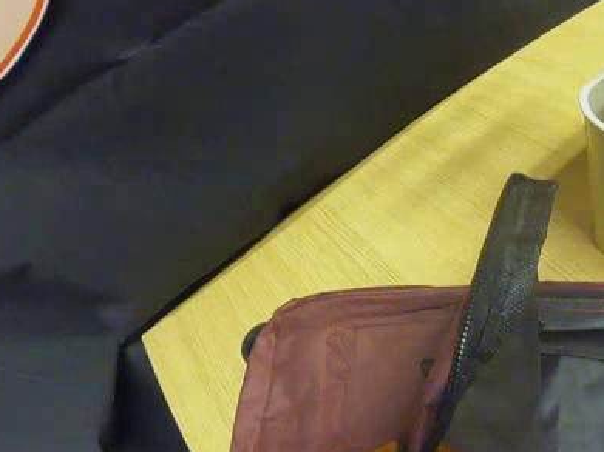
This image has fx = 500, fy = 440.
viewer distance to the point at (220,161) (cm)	49.6
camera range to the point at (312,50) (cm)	45.0
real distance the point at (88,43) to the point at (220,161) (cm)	20.6
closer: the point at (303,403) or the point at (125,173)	point at (303,403)
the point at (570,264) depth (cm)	43.6
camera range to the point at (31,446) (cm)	42.1
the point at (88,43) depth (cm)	32.2
